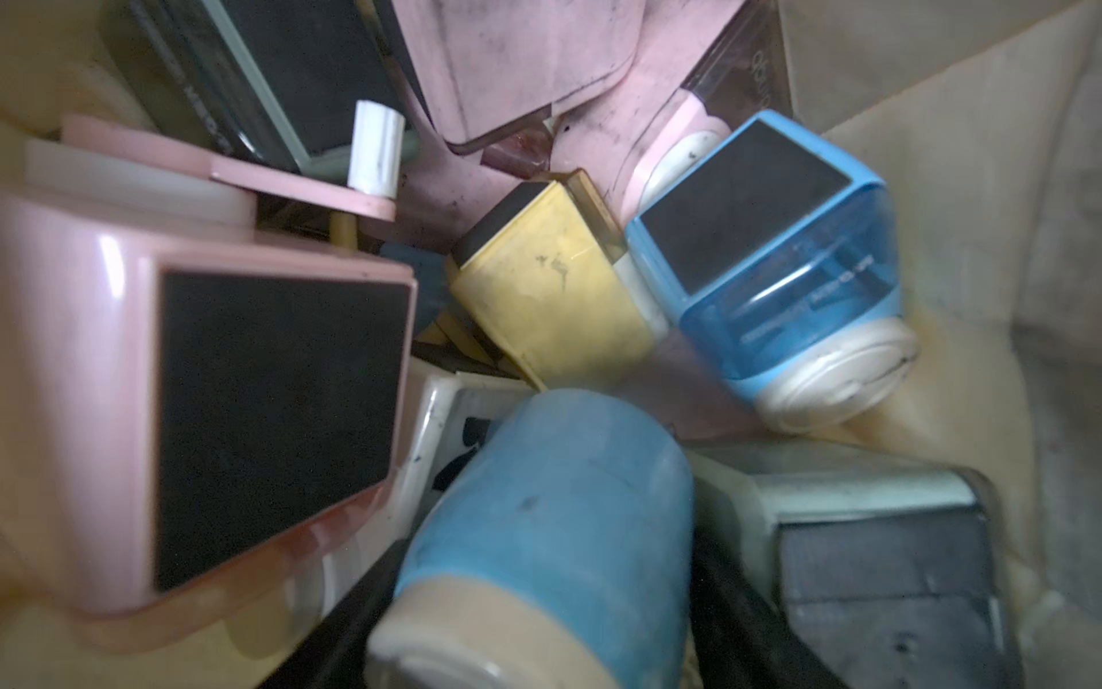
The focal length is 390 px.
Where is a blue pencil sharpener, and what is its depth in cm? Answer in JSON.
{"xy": [763, 245], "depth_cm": 9.7}
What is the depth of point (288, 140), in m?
0.097
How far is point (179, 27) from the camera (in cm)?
8.8
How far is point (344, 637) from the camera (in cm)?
6.5
